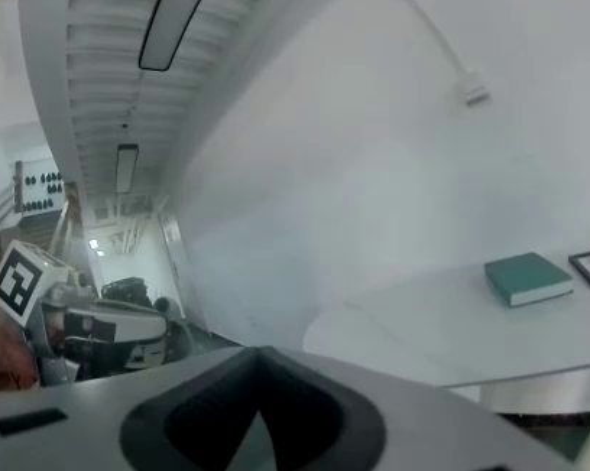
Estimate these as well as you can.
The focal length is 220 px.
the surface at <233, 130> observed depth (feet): 4.9
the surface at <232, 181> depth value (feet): 5.4
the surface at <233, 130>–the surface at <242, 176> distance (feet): 1.2
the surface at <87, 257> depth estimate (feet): 6.4
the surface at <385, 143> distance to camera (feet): 2.8
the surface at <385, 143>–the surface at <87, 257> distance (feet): 10.6
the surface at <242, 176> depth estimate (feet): 5.0
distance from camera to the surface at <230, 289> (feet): 6.6
